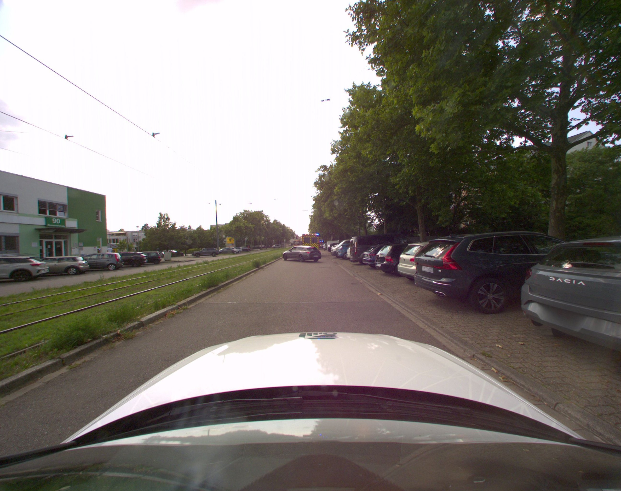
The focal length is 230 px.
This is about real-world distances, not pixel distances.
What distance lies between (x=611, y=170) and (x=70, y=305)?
130 ft

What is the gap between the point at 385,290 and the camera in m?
7.52

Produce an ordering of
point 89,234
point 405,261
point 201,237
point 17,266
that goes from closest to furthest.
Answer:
1. point 405,261
2. point 17,266
3. point 89,234
4. point 201,237

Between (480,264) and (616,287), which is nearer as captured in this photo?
(616,287)

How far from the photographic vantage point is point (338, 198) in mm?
18390

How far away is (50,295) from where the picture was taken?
8.10 meters

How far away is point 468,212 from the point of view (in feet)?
76.7

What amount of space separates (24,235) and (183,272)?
2501 centimetres

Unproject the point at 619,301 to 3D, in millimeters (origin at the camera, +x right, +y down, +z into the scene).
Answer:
(3151, 587, 2402)

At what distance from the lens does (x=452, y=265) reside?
16.1 ft

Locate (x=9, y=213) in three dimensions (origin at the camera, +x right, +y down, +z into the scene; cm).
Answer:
(-2964, -295, 2255)

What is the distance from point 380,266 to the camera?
10.7 metres

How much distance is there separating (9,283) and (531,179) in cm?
3117

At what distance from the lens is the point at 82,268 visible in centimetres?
1767

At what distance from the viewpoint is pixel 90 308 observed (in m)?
6.03

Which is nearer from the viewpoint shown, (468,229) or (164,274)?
(164,274)

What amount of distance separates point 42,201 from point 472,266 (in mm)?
39246

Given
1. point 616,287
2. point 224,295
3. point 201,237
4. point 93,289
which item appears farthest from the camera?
point 201,237

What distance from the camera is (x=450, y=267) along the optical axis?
4878mm

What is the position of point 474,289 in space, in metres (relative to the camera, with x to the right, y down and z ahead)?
(3.28, 0.91, 4.77)

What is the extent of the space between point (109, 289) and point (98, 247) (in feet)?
104

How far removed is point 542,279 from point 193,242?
176ft

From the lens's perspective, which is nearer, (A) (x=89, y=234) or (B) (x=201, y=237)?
(A) (x=89, y=234)
